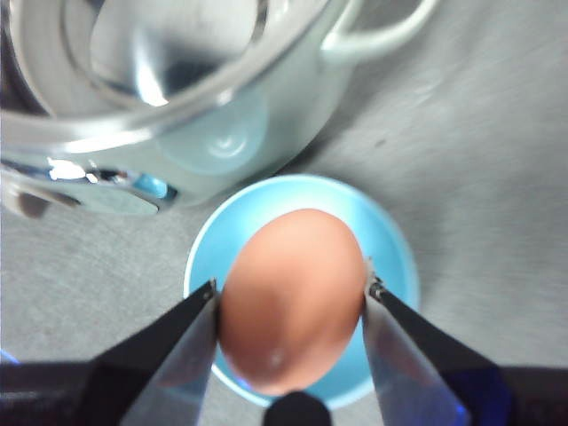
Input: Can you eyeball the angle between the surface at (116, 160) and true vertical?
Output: 9 deg
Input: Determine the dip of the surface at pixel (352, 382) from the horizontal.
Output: 68 deg
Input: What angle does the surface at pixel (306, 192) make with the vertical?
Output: 20 deg
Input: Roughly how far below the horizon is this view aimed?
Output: 80 deg
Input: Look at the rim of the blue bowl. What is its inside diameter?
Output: 11.4 cm
